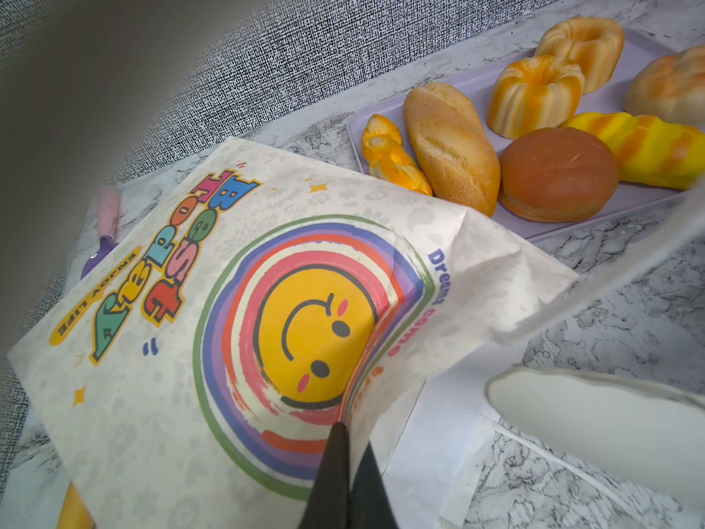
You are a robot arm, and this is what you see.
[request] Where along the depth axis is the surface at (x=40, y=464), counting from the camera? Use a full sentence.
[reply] In camera coordinates, the surface at (x=40, y=464) has a depth of 0.253 meters.
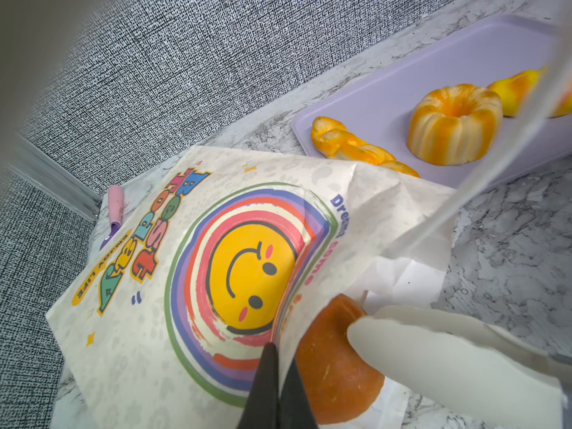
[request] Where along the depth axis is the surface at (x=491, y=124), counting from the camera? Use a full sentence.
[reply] In camera coordinates, the surface at (x=491, y=124) has a depth of 0.269 meters.
